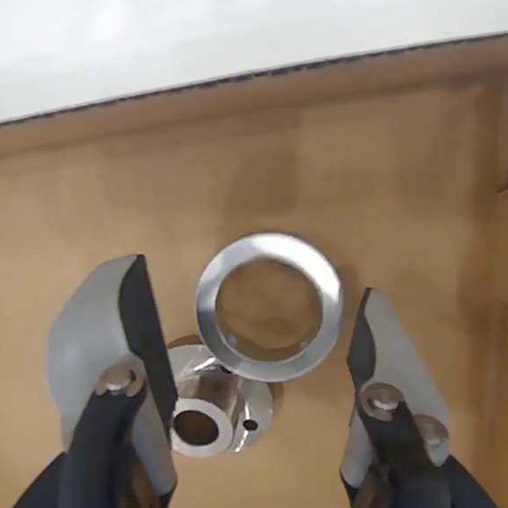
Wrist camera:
> Test: the round metal flange @ (276,246) width greater than 2 cm?
A: Yes B: No
A
> From where this photo was taken, how far away is the round metal flange @ (276,246)?
A: 51.5 cm B: 14.0 cm C: 33.3 cm D: 21.6 cm
B
